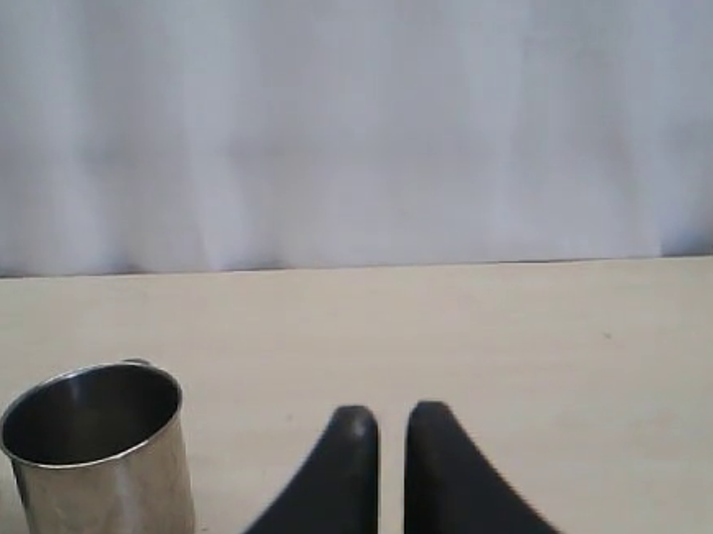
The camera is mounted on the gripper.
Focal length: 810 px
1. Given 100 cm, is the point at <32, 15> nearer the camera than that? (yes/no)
Yes.
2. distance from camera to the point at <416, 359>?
59.6 cm.
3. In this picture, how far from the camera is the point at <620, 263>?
74.1 cm.
